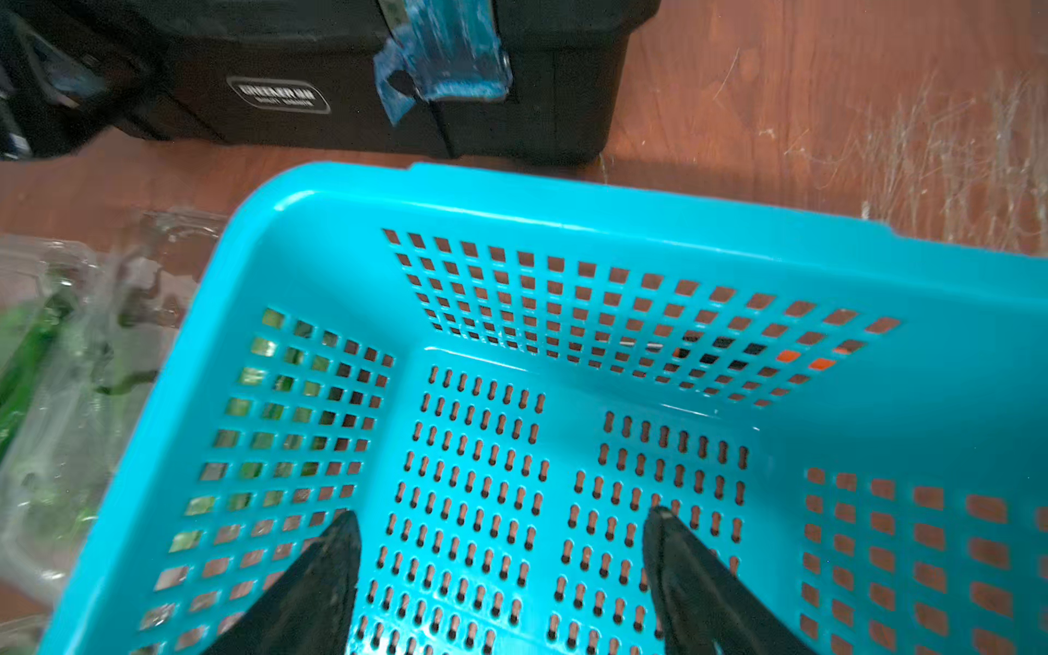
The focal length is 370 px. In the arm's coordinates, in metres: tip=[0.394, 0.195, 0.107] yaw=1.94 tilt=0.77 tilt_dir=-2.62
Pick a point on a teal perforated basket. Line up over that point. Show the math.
Teal perforated basket: at (567, 193)
Going straight down, the gripper lands at: (542, 491)
Gap right in the picture ≈ 0.017 m
Gap up in the picture ≈ 0.086 m
Picture right, in the arm's axes = (cos(yaw), sin(yaw)) = (cos(1.94), sin(1.94)) = (-0.361, 0.933)
Picture up, in the arm's axes = (-sin(yaw), cos(yaw)) = (-0.933, -0.361)
Move = gap right × picture right + gap up × picture up = 0.017 × (-0.361, 0.933) + 0.086 × (-0.933, -0.361) = (-0.086, -0.015) m
Goal = tip + move = (0.394, 0.195) + (-0.086, -0.015) = (0.308, 0.180) m
Length of the move = √((-0.086)² + (-0.015)²) = 0.087 m
Lined up before moving (within 0.02 m)? 0.087 ≥ 0.02, so no
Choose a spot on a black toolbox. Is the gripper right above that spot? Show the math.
Black toolbox: at (317, 130)
Going straight down, the gripper lands at: (542, 491)
Gap right in the picture ≈ -0.142 m
Gap up in the picture ≈ 0.205 m
Picture right, in the arm's axes = (cos(yaw), sin(yaw)) = (cos(1.94), sin(1.94)) = (-0.361, 0.933)
Picture up, in the arm's axes = (-sin(yaw), cos(yaw)) = (-0.933, -0.361)
Move = gap right × picture right + gap up × picture up = -0.142 × (-0.361, 0.933) + 0.205 × (-0.933, -0.361) = (-0.140, -0.206) m
Goal = tip + move = (0.394, 0.195) + (-0.140, -0.206) = (0.254, -0.011) m
Length of the move = √((-0.140)² + (-0.206)²) = 0.249 m
Lined up (within 0.02 m)? 0.249 ≥ 0.02, so no
